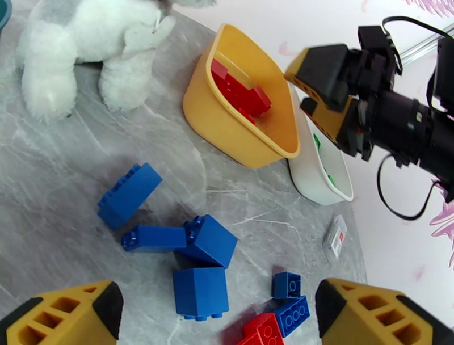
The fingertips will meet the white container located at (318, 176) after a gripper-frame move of 15 centimetres to the right, 7 centimetres down and 25 centimetres forward.
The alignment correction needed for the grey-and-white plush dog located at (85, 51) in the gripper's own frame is 10 centimetres to the left and 11 centimetres up.
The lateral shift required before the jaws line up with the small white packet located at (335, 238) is 21 centimetres to the right.
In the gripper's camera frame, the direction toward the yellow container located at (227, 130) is up.
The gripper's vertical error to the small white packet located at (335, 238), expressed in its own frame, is 19 centimetres down.
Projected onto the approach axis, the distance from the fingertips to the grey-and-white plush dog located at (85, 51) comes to 11 centimetres.
